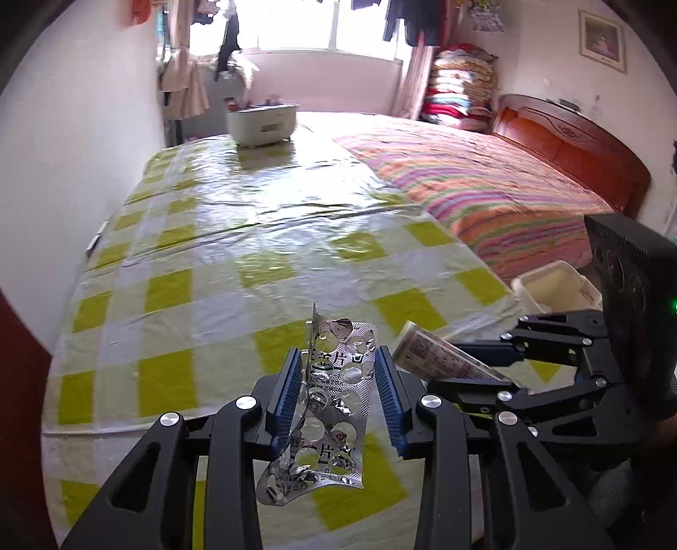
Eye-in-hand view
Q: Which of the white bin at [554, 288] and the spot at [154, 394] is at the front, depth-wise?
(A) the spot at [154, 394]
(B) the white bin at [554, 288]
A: (A)
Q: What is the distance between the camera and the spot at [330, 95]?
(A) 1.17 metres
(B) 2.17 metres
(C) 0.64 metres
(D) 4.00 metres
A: (B)
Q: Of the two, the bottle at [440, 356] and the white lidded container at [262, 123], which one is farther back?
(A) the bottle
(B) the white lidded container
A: (B)
